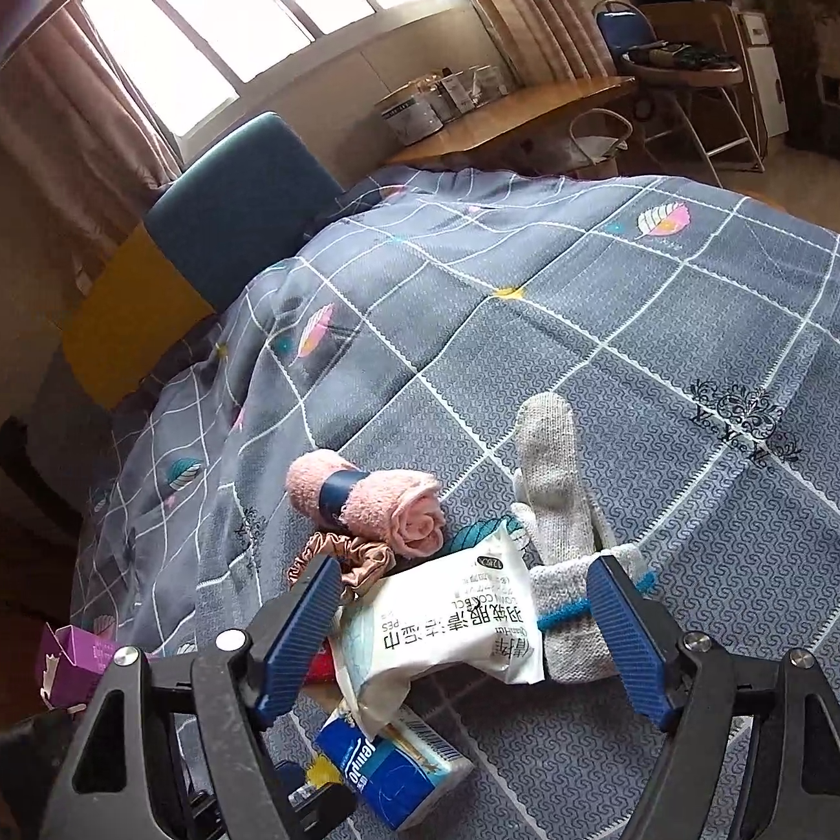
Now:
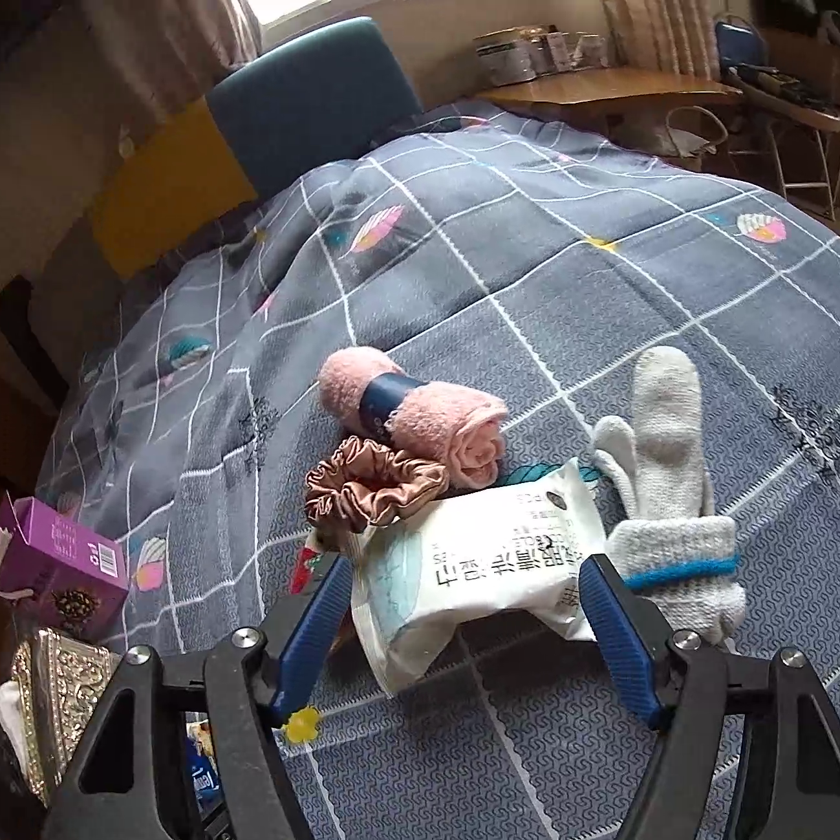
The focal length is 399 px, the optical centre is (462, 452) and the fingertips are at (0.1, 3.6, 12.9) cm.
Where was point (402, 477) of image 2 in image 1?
[359, 560]
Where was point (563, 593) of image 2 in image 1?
[494, 645]
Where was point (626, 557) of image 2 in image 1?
[536, 601]
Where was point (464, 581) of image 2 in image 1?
[404, 644]
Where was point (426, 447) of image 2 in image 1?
[371, 532]
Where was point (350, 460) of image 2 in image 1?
[316, 553]
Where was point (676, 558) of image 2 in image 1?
[571, 597]
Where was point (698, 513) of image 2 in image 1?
[592, 550]
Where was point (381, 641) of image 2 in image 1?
[354, 696]
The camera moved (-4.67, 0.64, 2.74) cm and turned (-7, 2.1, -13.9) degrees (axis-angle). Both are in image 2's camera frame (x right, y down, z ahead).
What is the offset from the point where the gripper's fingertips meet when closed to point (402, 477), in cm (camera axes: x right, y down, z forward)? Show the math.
In image 1: (359, 560)
Lens distortion: too large to triangulate
Estimated depth ≈ 17.8 cm
Right of the camera = (x - centre x) · depth / focal length = (402 - 462) · 17.8 / 399 = -2.7 cm
Down from the camera = (y - centre y) · depth / focal length = (477 - 452) · 17.8 / 399 = 1.1 cm
Offset = (right, down, depth) - fingertips = (-2.7, 1.1, 17.8) - (0.1, 3.6, 12.9) = (-2.8, -2.5, 4.9) cm
Would closing now pinch that exact spot? no
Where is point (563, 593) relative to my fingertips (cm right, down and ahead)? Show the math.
In image 1: (494, 645)
Lens distortion: significant, but it mostly cancels in the depth
Without the rotation = (494, 645) rotated by (7, -2.1, 13.9) degrees = (439, 588)
Disparity in x = 439 - 563 = -124 px
Pixels from centre = 439 - 462 = -23 px
Depth = (focal length · move right - pixels from centre · move ahead) / disparity = (399 · (-4.67) - (-23) · 2.74) / (-124) = (-1863.33 - (-63.02)) / (-124) = -1800.31 / (-124) = 14.5 cm
Right of the camera ≈ 3.9 cm
Down from the camera ≈ 5.5 cm
Offset = (right, down, depth) - fingertips = (3.9, 5.5, 14.5) - (0.1, 3.6, 12.9) = (3.8, 1.9, 1.6) cm
Would closing now pinch that exact spot? no
